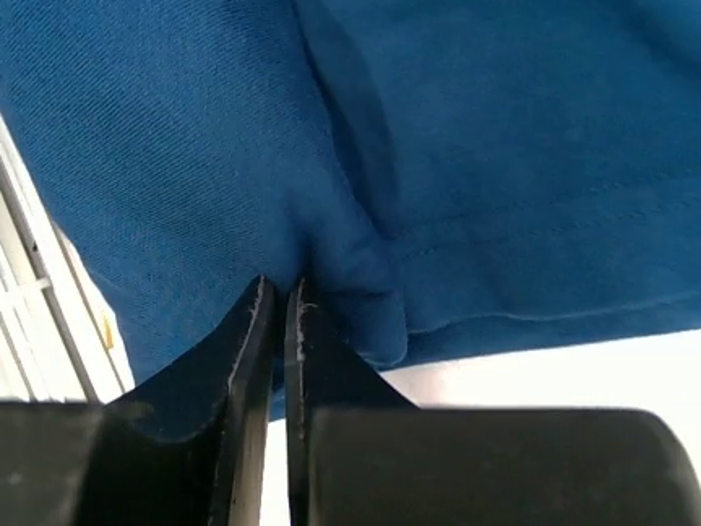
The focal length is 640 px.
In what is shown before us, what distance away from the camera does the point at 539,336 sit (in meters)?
0.15

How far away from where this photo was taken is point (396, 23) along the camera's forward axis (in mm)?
133

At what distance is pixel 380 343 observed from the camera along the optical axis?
0.474 ft

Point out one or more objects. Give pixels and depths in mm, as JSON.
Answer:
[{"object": "blue t-shirt", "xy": [471, 54], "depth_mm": 130}]

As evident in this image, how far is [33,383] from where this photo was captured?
0.24m

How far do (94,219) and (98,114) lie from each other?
0.03 metres

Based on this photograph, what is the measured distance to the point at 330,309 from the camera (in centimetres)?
14.4

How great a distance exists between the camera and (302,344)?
0.10 metres

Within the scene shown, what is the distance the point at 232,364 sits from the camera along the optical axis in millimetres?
95

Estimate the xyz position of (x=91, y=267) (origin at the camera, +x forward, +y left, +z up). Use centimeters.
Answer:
(15.6, 6.5, -0.1)

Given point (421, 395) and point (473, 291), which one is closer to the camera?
point (473, 291)

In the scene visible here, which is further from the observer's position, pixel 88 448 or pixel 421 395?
pixel 421 395

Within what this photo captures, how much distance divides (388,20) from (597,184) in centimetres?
5.5

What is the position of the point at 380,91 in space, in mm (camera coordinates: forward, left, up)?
(139, -7, 38)

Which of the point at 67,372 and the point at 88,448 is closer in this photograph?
the point at 88,448

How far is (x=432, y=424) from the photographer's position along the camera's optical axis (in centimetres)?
3.5

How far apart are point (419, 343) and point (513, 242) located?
0.111 feet

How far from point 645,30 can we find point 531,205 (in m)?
0.04
